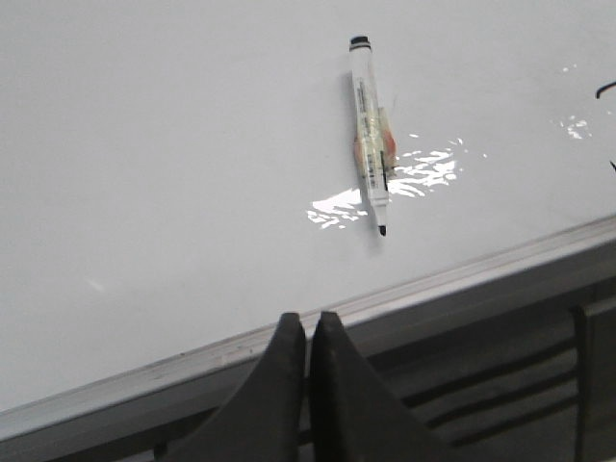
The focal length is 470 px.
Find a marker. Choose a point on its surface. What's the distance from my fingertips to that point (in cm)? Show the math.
Where the fingertips would meet: at (306, 346), depth ≈ 11.6 cm
Marker: at (371, 140), depth ≈ 32.8 cm
Ahead = object depth − fingertip depth = 32.8 − 11.6 = 21.2 cm
Right of the fingertips ≈ 4.4 cm
Down from the fingertips ≈ -8.3 cm
Total distance = √(ahead² + right² + down²) = √(21.2² + 4.4² + (-8.3)²) = 23.2 cm
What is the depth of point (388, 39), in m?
0.357
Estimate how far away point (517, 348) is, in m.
0.433
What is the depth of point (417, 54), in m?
0.356
